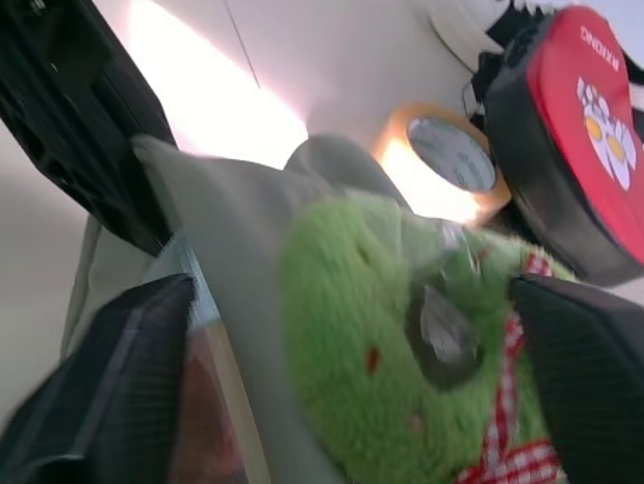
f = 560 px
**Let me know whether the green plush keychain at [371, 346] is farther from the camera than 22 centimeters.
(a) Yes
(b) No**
(b) No

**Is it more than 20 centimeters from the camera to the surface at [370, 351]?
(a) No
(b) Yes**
(a) No

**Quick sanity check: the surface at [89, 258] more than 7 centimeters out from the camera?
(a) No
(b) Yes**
(b) Yes

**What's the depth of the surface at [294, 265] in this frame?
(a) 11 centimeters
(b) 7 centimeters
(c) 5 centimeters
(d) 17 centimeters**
(a) 11 centimeters

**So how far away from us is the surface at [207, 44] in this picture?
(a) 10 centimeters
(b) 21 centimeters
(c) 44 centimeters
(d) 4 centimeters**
(c) 44 centimeters

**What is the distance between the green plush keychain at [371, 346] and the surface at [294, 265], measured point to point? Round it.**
2 centimeters

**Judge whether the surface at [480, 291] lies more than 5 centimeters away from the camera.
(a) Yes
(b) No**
(a) Yes

